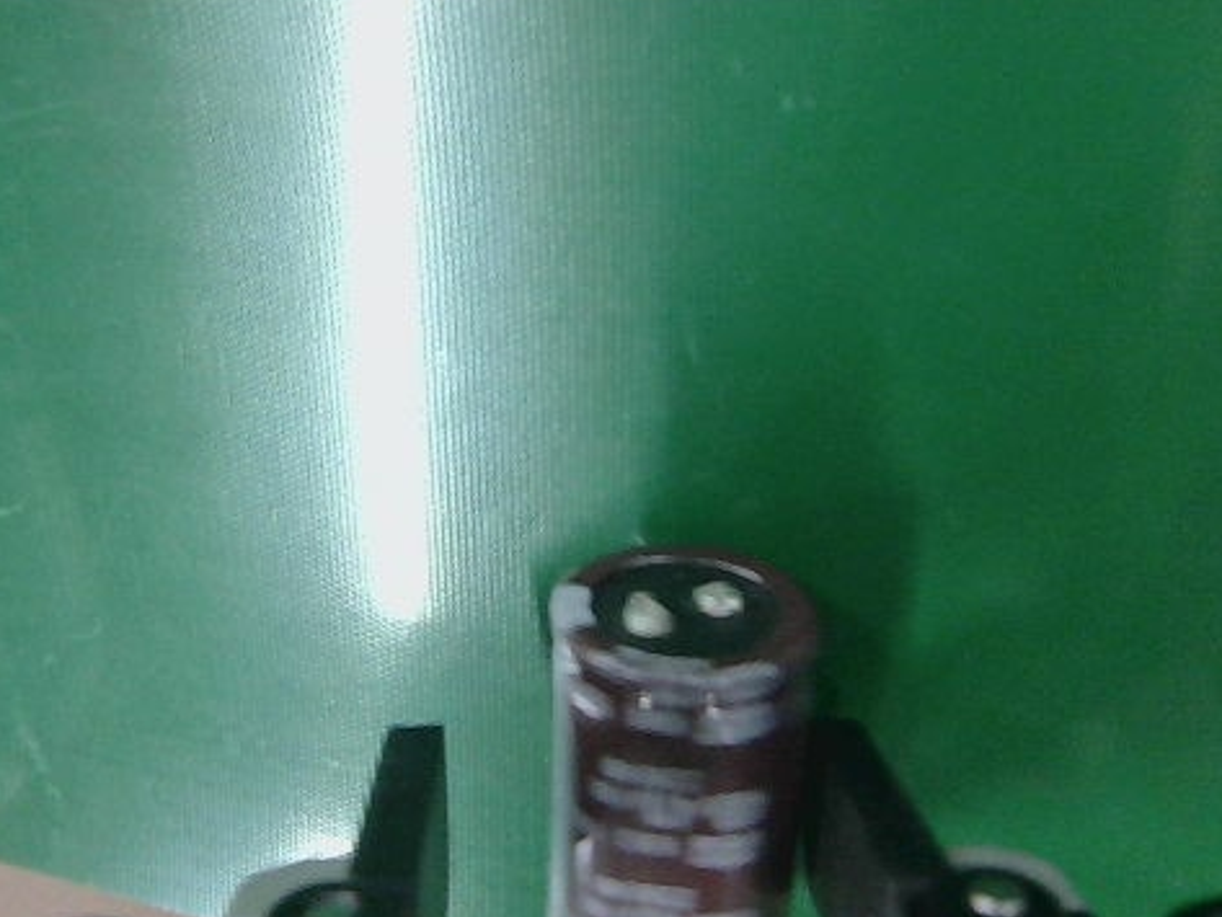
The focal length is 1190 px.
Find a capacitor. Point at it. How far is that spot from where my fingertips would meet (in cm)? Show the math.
Where the fingertips would meet: pixel (622, 790), depth ≈ 16.0 cm
Capacitor: pixel (685, 647), depth ≈ 13.0 cm
Ahead = object depth - fingertip depth = 13.0 - 16.0 = -3.0 cm
Right of the fingertips ≈ 0.5 cm
Down from the fingertips ≈ -2.7 cm
Straight-line distance = sqrt(ahead^2 + right^2 + down^2) = sqrt((-3.0)^2 + 0.5^2 + (-2.7)^2) = 4.1 cm
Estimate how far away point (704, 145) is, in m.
0.139
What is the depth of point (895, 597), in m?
0.147
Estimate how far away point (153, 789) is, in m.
0.195
